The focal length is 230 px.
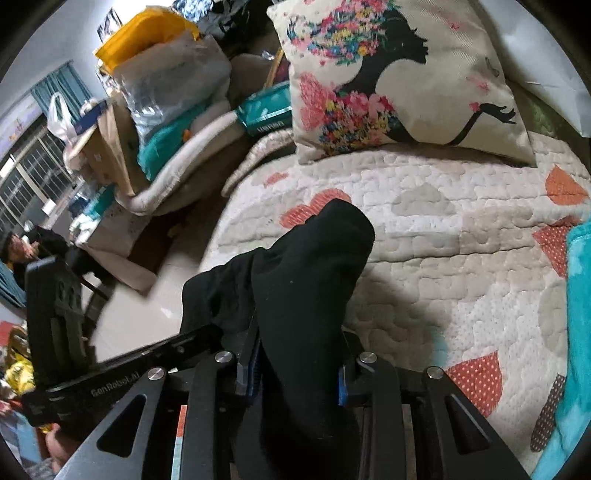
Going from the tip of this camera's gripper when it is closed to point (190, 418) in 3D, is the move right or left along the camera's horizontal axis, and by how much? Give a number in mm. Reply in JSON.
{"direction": "left", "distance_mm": 30}

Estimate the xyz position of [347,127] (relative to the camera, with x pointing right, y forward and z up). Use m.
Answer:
(0.076, 0.274, 0.175)

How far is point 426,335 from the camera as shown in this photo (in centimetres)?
15.7

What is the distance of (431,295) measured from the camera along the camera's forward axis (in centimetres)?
17.2

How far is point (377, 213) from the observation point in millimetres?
239

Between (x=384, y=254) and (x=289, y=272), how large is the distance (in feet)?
0.43

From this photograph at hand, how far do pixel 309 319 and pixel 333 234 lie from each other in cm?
4.8

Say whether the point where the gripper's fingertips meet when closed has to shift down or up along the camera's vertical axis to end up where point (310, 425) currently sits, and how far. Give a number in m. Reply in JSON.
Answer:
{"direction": "down", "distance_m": 0.035}

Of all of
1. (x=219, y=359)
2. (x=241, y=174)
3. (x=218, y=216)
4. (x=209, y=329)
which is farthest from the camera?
(x=218, y=216)

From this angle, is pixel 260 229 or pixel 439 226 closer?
pixel 439 226

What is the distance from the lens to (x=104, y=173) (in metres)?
0.68

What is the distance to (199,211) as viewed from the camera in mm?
1244

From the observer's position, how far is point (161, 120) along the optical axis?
18.40 inches

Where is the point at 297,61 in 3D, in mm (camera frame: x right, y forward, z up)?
(9, 253, 295)

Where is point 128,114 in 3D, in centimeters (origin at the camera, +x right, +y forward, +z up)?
(-61.0, 55.6, 52.0)

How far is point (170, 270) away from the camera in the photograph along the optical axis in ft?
3.39

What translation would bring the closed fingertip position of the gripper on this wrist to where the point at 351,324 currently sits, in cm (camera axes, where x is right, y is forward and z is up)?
(5.3, 6.6, -2.7)

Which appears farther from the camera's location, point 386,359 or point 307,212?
point 307,212

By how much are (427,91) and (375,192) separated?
0.15m

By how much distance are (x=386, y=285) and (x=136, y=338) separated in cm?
115.3

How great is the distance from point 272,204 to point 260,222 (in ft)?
0.11

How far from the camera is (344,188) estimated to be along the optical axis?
0.28m

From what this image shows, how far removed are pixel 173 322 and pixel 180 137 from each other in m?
0.71

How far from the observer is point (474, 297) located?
15.0 centimetres

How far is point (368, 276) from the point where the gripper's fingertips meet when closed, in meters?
0.11

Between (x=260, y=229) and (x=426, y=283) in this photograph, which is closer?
(x=426, y=283)

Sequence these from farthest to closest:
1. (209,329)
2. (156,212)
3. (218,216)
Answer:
(218,216) > (156,212) > (209,329)
